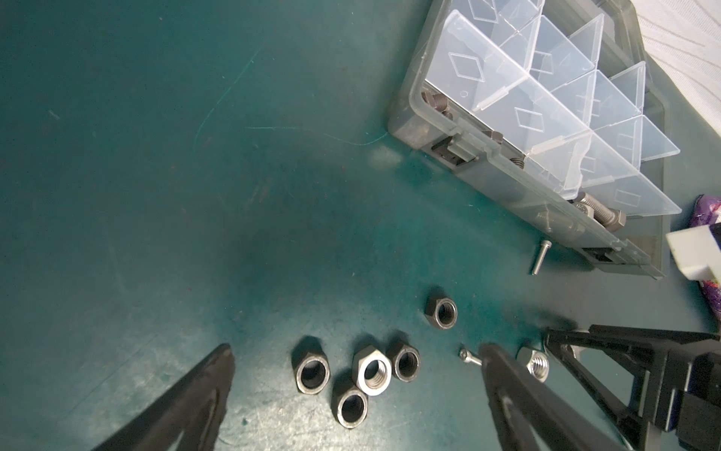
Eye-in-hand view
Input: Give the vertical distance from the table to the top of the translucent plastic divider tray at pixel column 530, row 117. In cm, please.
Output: about 5.5cm
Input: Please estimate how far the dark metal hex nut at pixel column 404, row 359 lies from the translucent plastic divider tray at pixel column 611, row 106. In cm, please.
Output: about 29.0cm
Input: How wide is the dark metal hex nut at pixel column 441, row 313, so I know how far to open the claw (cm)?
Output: about 2.5cm
